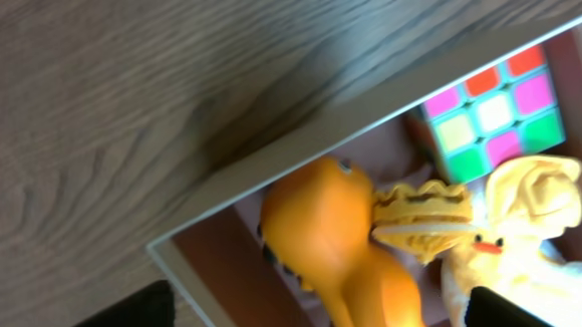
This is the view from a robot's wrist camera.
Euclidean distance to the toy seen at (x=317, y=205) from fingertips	0.07 metres.
